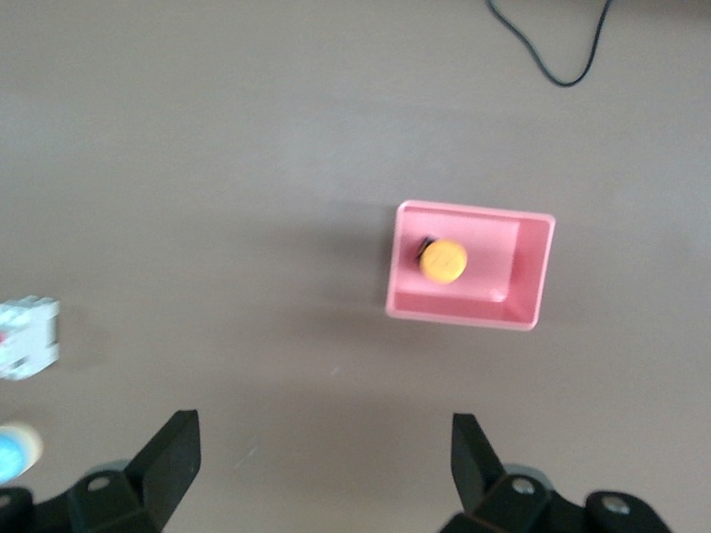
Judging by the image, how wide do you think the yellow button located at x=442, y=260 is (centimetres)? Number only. 4.0
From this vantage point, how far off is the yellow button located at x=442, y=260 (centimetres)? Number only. 39.4
